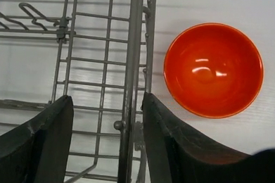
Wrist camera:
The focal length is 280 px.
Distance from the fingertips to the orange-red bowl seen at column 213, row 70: 24 cm.
